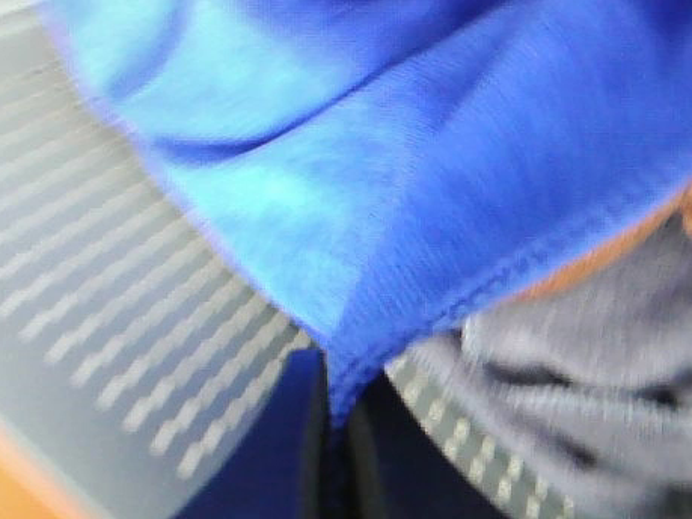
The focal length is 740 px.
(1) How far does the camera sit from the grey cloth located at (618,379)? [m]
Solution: 0.217 m.
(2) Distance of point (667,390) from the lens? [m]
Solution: 0.211 m.
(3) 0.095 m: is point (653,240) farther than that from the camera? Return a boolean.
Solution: True
